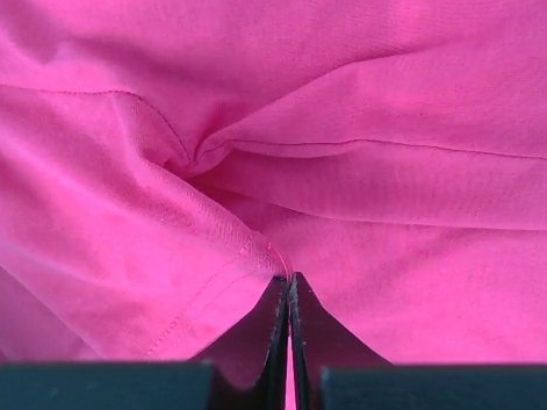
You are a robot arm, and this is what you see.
the surface at (101,249) distance from lens:
21 centimetres
the surface at (175,335) distance from lens:
22 centimetres
the surface at (20,252) distance from lens:
22 centimetres
